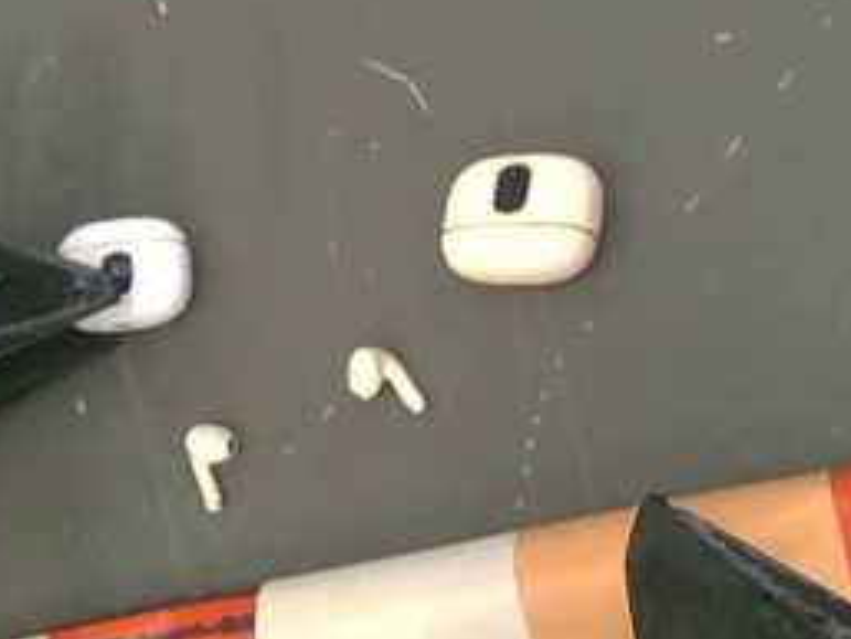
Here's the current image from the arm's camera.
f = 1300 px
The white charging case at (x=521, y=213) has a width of 5.2 centimetres.
